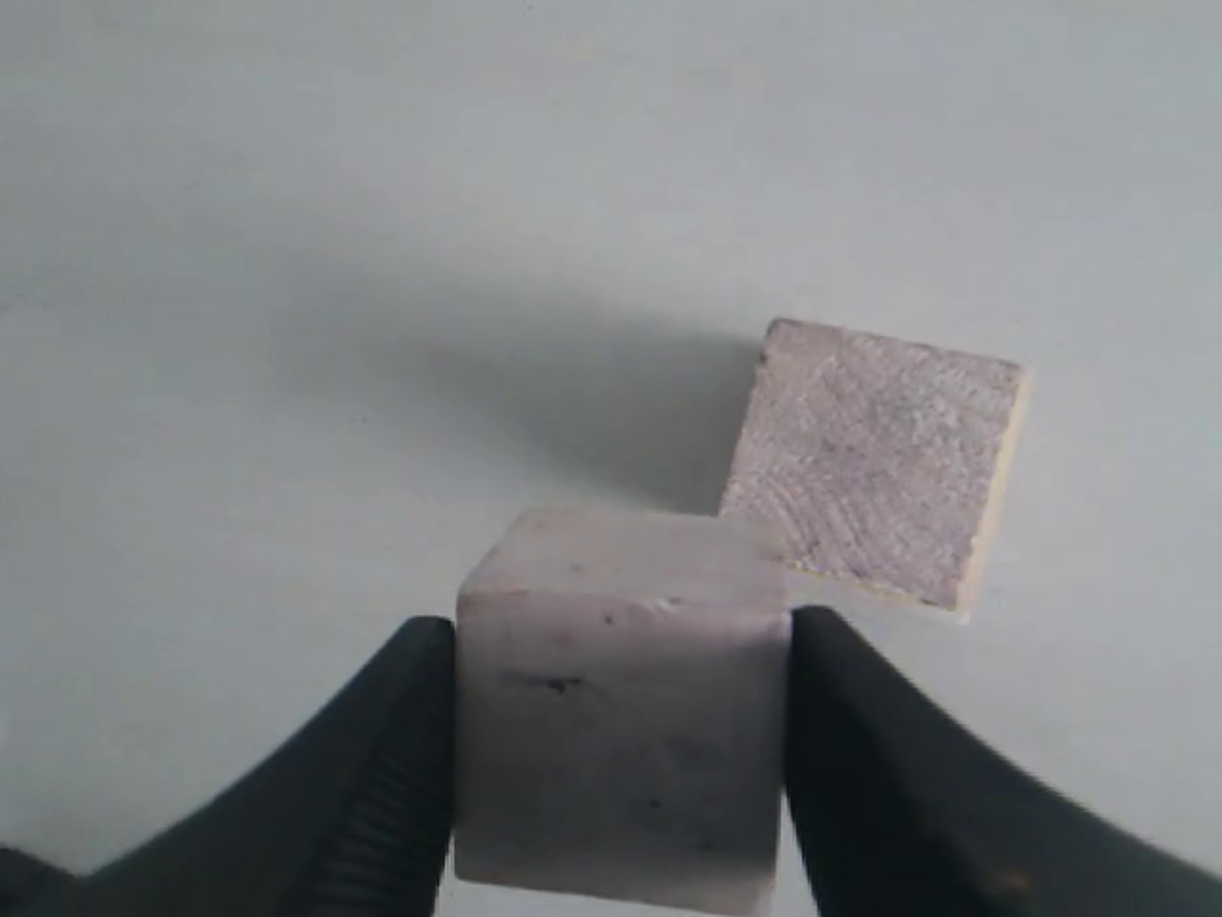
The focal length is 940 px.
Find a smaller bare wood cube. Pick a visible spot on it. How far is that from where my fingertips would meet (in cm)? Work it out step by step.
Where the fingertips would meet: at (620, 686), depth: about 12.0 cm
Smaller bare wood cube: at (875, 444), depth: about 18.6 cm
Ahead = object depth - fingertip depth = 18.6 - 12.0 = 6.6 cm
Right of the fingertips: about 5.1 cm
Down from the fingertips: about -2.9 cm
Distance = sqrt(ahead^2 + right^2 + down^2) = sqrt(6.6^2 + 5.1^2 + (-2.9)^2) = 8.8 cm
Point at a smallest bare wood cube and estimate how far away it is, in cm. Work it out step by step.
Position in the image: (625, 635)
Edges: (459, 701), (781, 718)
Apparent size = sqrt((781 - 459)^2 + (718 - 701)^2) = 322 px
True size: about 3.7 cm
Distance from the camera = focal length * true size / apparent size = 940 * 3.7 / 322 = 10.8 cm
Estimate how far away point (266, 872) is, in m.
0.066
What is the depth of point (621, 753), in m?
0.103
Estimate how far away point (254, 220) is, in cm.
46.1
